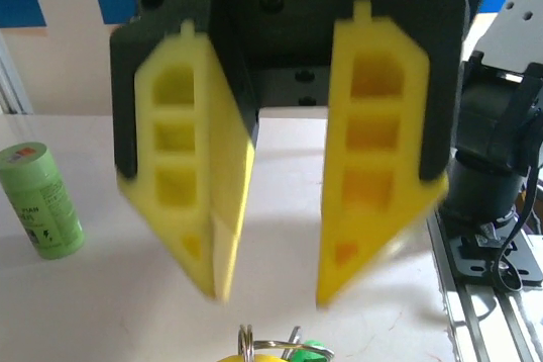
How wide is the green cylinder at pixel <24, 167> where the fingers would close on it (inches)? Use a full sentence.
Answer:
The real width of the green cylinder at pixel <24, 167> is roughly 1.9 in.
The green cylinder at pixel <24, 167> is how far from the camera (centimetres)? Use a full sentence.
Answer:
From where the picture was taken, the green cylinder at pixel <24, 167> is about 34.0 cm away.
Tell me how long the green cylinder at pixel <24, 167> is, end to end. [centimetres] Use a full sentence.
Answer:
From one end to the other, the green cylinder at pixel <24, 167> is roughly 11.4 cm.
